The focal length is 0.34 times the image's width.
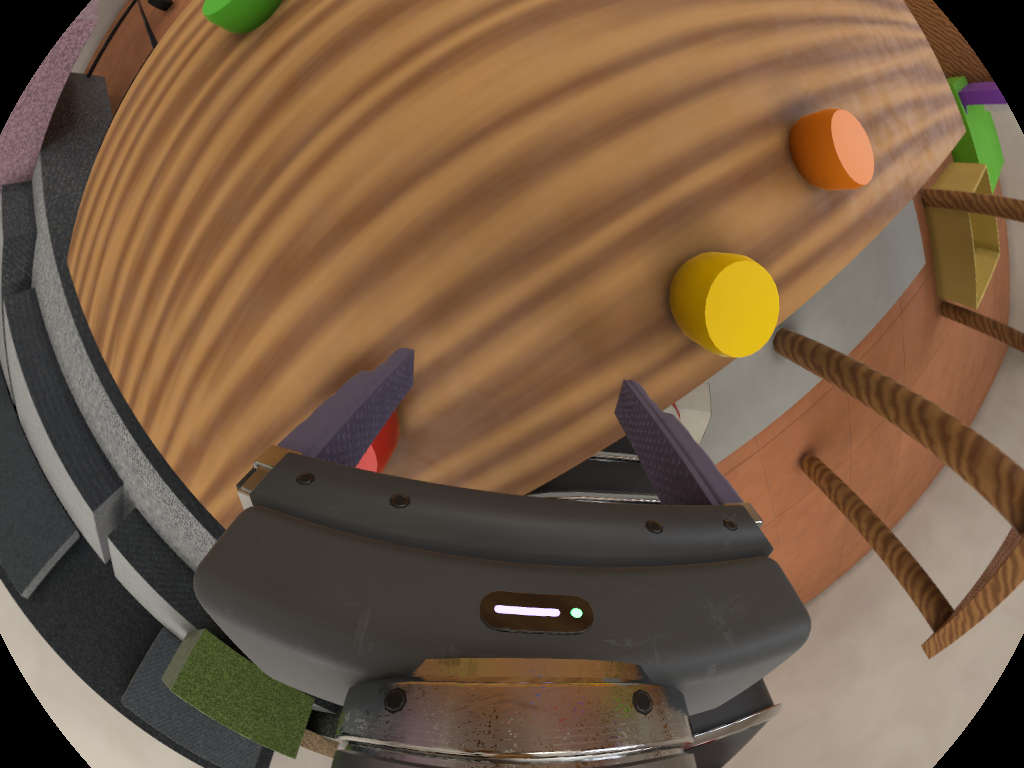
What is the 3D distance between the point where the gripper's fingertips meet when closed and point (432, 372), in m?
0.075

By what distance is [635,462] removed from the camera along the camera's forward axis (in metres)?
0.405

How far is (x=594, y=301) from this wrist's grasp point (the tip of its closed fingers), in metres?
0.079

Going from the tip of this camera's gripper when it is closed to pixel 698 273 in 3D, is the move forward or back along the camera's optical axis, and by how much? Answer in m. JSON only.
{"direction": "back", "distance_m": 0.027}

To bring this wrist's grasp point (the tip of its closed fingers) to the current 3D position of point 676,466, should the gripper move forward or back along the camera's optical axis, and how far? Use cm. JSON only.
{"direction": "back", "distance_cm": 8.2}

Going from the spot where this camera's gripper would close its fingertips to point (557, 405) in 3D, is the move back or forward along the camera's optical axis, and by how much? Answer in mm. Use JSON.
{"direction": "forward", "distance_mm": 49}

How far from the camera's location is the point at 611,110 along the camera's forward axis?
0.174 m

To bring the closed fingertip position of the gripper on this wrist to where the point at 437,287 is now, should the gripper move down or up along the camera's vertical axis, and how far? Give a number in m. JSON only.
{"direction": "up", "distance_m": 0.065}

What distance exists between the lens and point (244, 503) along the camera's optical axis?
7.2 centimetres

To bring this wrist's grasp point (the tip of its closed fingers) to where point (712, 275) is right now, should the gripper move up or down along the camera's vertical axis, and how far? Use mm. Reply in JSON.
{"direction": "up", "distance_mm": 62}

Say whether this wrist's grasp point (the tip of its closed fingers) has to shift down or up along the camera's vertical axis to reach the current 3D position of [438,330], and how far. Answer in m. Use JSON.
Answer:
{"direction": "up", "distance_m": 0.037}

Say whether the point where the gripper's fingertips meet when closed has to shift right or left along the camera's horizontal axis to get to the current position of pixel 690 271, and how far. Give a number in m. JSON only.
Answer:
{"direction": "right", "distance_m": 0.111}

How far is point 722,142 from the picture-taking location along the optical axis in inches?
6.92

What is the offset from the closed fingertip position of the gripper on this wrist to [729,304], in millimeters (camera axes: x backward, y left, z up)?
(36, -126, 46)

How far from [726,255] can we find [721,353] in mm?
61

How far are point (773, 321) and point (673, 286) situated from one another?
74 mm

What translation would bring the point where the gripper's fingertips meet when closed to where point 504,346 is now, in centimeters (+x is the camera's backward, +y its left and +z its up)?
(-3.2, 0.9, 2.5)

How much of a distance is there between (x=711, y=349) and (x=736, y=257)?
0.061 metres

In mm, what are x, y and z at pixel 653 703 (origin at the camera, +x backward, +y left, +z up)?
(-29, -19, -43)

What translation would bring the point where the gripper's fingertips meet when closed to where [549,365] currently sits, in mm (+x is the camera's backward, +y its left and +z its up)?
(-37, -23, 12)
